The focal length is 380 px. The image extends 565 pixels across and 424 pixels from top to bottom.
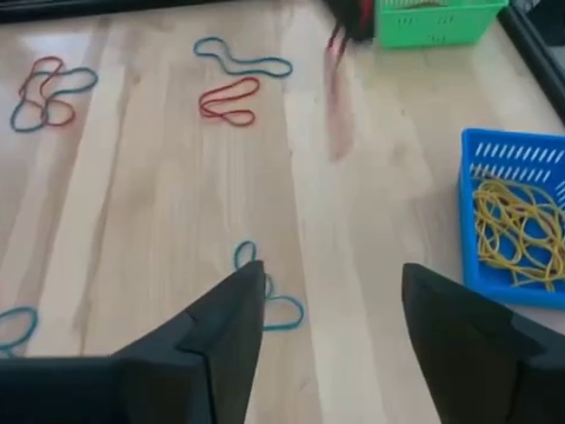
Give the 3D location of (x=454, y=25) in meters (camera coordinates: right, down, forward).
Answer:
(0.209, -0.226, 0.451)

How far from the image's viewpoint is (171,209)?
381 mm

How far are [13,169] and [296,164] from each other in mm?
307

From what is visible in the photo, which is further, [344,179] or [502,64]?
[502,64]

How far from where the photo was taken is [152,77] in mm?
487

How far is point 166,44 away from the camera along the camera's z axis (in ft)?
1.71

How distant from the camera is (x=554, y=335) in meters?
0.06

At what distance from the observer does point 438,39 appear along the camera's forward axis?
0.47 meters

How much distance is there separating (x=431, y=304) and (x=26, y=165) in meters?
0.47

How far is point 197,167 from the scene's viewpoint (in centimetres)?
40.6

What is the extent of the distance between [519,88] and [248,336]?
481 millimetres

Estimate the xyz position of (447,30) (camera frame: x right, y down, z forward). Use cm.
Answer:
(20.3, -22.3, 45.8)

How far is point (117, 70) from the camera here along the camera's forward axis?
0.50 metres

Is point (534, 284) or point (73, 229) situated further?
point (73, 229)

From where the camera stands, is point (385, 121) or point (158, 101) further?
point (158, 101)

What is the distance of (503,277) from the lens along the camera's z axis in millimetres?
314

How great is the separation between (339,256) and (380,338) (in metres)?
0.08

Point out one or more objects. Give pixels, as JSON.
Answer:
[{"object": "band", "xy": [336, 71]}]
